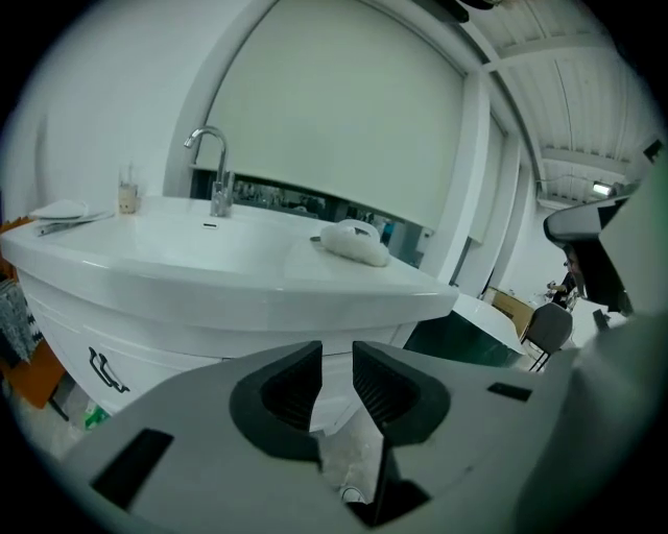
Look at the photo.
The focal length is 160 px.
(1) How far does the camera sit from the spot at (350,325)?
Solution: Roughly 0.171 m.
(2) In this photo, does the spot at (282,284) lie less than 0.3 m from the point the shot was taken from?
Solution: Yes.
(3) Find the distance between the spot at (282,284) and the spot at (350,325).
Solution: Roughly 0.090 m.
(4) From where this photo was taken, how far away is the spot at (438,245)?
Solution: Roughly 1.063 m.
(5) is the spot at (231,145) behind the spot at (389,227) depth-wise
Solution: No.
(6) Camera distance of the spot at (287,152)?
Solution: Roughly 0.602 m.
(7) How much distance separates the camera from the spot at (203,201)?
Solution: Roughly 0.428 m.
